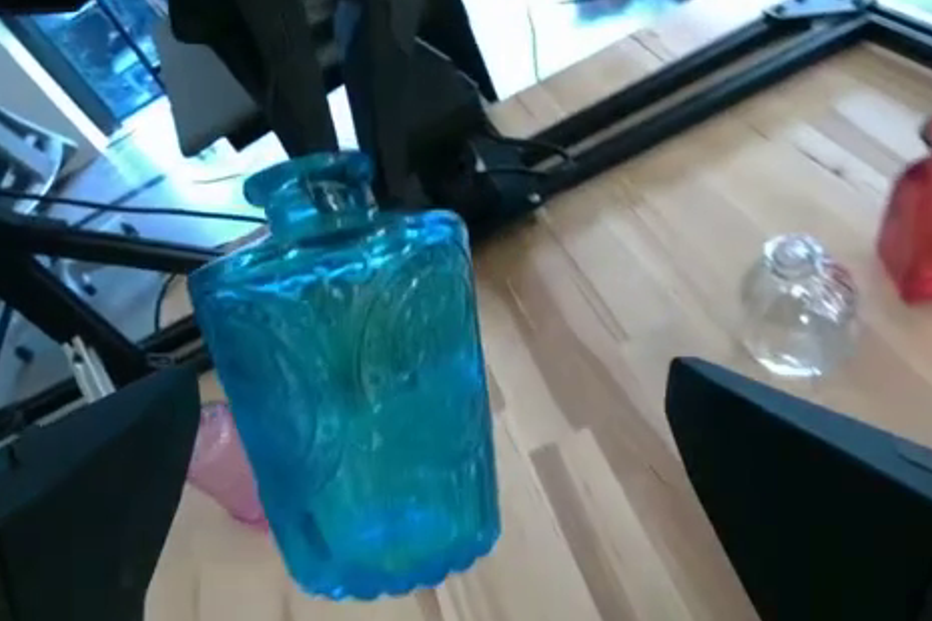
If depth is the z coordinate along the optical axis, pointing away from the lens, is the depth of the pink vase near x=221, y=473 lower than that of the blue vase near x=335, y=307?
Answer: no
Suppose a laser rangefinder on the camera measures both. Which reflection returns later, the blue vase near x=335, y=307 or the pink vase near x=221, y=473?
Answer: the pink vase
